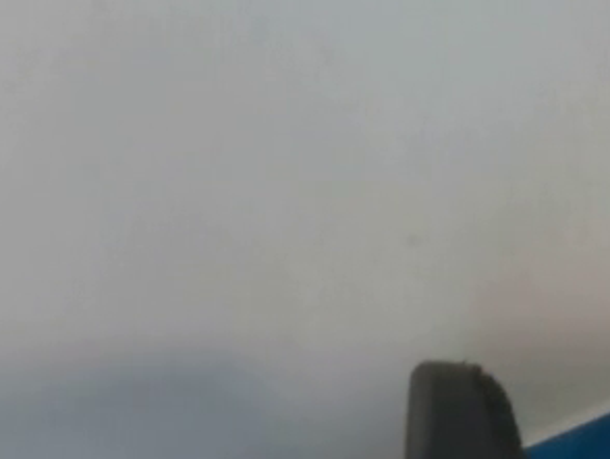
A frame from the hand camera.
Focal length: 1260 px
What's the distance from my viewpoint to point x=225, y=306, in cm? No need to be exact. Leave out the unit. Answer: 13
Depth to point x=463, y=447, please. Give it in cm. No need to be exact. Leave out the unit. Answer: 10
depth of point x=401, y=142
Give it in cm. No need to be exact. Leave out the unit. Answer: 13
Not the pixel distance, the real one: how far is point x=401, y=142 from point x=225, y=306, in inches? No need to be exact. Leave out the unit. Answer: 1
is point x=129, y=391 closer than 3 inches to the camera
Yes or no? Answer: no
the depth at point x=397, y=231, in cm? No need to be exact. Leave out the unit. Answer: 13
